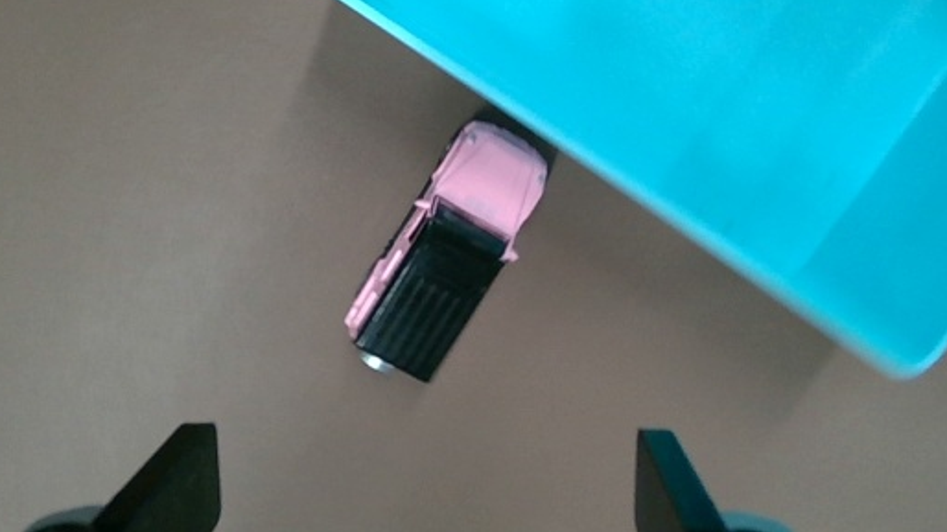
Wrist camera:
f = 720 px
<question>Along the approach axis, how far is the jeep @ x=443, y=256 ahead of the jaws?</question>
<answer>about 176 mm</answer>
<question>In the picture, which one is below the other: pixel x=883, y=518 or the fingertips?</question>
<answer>pixel x=883, y=518</answer>
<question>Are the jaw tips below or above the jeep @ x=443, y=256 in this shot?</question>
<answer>below</answer>
